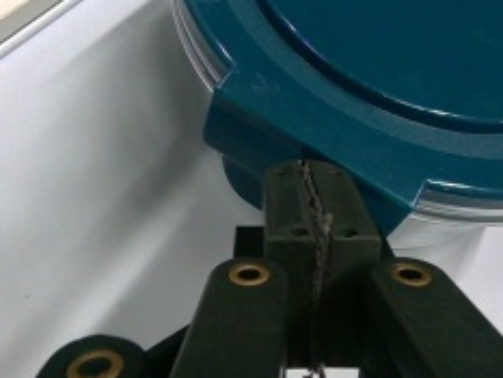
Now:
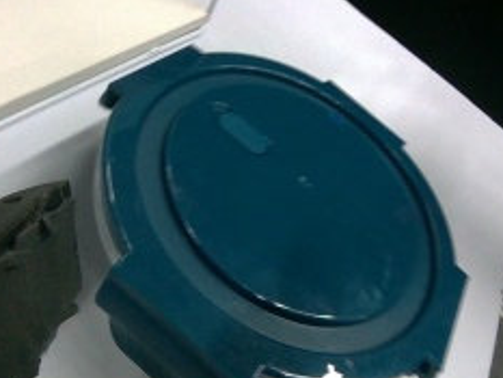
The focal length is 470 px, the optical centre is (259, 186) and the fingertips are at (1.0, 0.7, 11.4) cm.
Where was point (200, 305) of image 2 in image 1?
[333, 118]
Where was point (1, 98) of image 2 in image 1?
out of view
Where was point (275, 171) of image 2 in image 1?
out of view
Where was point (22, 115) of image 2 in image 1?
out of view
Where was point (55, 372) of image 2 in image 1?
[154, 230]
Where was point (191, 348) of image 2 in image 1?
[333, 166]
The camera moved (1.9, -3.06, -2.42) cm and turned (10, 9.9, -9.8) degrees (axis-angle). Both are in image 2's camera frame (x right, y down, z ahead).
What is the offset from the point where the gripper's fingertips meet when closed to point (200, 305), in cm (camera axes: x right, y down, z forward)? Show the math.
Match in image 1: (333, 118)
Lens distortion: small
Without the rotation = (333, 118) rotated by (-10, -9.9, 9.8) degrees = (254, 207)
Shift in y = 207 - 305 = -98 px
Pixels from centre = 207 - 186 = 21 px
Depth = (focal length · move down - pixels from centre · move ahead) / shift = (470 · (-3.06) - 21 · (-2.42)) / (-98) = (-1438.2 - (-50.82)) / (-98) = -1387.38 / (-98) = 14.2 cm
Right of the camera = (x - centre x) · depth / focal length = (200 - 259) · 14.2 / 470 = -1.8 cm
Down from the camera = (y - centre y) · depth / focal length = (305 - 186) · 14.2 / 470 = 3.6 cm
From the fingertips = (right, down, depth) - fingertips = (-1.8, 3.6, 14.2) - (1.0, 0.7, 11.4) = (-2.8, 2.9, 2.8) cm
Between the fingers? no
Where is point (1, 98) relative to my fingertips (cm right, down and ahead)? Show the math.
Match in image 1: out of view, so can't triangulate
Estimated depth ≈ 21.0 cm
Right of the camera = (x - centre x) · depth / focal length = (1 - 259) · 21.0 / 470 = -11.5 cm
Down from the camera = (y - centre y) · depth / focal length = (98 - 186) · 21.0 / 470 = -3.9 cm
From the fingertips = (right, down, depth) - fingertips = (-11.5, -3.9, 21.0) - (1.0, 0.7, 11.4) = (-12.5, -4.6, 9.6) cm
Between the fingers? no
